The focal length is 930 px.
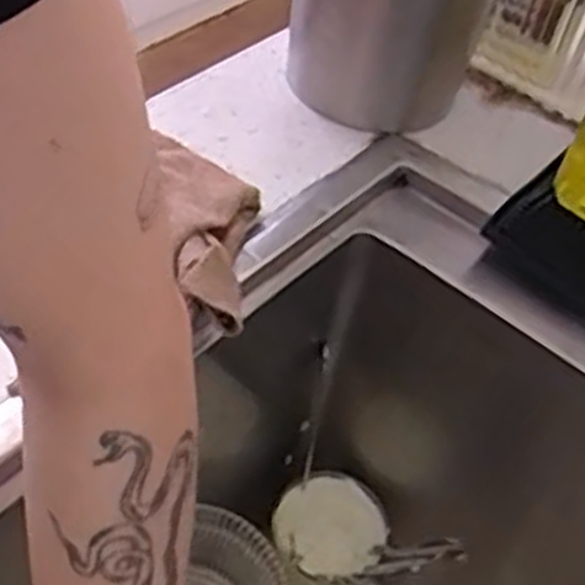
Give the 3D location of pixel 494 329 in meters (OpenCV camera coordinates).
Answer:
(0.119, 0.020, 0.560)

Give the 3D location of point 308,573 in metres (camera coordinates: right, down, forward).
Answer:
(0.010, 0.173, 0.607)

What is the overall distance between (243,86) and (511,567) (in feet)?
1.155

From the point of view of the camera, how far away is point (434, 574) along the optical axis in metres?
0.660

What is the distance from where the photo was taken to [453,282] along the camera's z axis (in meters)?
0.516

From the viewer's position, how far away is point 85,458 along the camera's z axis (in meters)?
0.305

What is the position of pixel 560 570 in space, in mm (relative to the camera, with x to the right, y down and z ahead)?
(165, 169, 603)

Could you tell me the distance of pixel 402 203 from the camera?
1.821 feet

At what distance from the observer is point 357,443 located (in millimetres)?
647

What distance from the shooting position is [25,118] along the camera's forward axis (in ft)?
0.725

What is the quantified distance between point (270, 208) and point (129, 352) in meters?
0.245

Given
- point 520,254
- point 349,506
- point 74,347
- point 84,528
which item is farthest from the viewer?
point 349,506

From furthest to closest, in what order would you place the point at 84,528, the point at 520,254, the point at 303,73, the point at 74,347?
the point at 303,73
the point at 520,254
the point at 84,528
the point at 74,347

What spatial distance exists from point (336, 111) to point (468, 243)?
118 millimetres

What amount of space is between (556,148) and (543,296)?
11.7 cm

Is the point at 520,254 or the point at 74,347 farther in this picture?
the point at 520,254

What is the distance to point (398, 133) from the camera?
58.1 centimetres

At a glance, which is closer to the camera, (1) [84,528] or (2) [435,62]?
(1) [84,528]

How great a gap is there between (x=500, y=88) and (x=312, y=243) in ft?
0.720

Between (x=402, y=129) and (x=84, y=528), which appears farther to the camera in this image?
(x=402, y=129)

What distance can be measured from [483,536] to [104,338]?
16.45 inches

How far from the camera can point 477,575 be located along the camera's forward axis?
637mm

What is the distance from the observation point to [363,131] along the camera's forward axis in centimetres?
57.7
